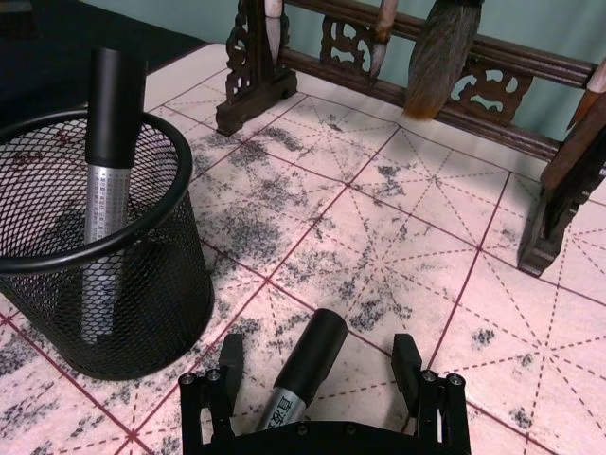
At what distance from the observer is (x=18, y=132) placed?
16.0 cm

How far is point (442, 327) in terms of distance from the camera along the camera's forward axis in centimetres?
20.4

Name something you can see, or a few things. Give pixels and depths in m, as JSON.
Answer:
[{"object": "marker", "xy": [320, 341], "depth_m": 0.180}]

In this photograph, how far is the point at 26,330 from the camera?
193mm

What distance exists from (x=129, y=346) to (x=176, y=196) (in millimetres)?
77

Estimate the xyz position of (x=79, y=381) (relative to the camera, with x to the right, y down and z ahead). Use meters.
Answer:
(-0.106, 0.074, 0.177)

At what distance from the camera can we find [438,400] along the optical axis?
131mm

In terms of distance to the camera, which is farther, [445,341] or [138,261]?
[445,341]

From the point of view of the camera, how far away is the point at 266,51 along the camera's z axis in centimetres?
29.7

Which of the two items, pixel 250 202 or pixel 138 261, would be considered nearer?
pixel 138 261

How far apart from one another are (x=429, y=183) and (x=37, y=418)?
274 mm

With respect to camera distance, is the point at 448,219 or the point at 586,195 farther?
the point at 448,219

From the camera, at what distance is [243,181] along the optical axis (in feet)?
0.908

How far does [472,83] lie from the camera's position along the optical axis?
23.2cm

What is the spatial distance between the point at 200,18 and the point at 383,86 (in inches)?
11.14

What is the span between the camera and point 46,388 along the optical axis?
0.573ft

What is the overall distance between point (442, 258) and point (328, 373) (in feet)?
0.352

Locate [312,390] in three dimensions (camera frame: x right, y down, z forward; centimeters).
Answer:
(0.6, 7.4, 17.0)
